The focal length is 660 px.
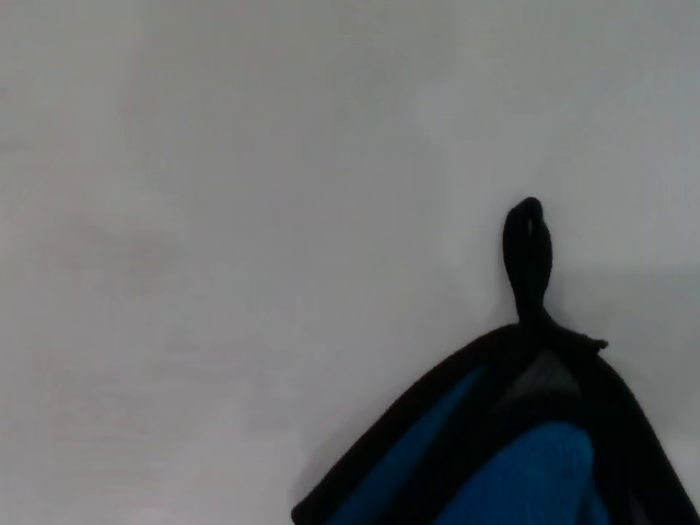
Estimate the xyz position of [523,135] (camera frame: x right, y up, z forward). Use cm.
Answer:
(5.8, 4.5, 23.1)

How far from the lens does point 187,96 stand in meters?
0.230

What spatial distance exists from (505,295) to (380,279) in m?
0.041

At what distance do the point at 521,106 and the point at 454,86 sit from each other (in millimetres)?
24

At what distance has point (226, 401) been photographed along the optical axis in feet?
0.675

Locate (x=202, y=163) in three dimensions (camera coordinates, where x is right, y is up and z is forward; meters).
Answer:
(-0.052, 0.034, 0.225)

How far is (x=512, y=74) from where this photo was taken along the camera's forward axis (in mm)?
238

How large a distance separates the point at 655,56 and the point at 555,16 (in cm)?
3.9

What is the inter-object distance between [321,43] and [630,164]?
0.381 feet

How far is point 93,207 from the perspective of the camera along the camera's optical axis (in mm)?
221

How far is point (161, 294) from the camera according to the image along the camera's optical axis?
0.214 metres

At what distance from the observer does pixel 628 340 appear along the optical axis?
0.214 meters

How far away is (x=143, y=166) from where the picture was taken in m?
0.225

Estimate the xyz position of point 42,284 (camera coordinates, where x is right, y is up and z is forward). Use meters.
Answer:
(-0.101, -0.007, 0.214)

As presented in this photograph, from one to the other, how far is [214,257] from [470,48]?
118 mm

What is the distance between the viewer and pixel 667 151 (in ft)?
0.763

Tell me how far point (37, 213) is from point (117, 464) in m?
0.086

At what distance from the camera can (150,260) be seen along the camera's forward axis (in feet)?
0.712
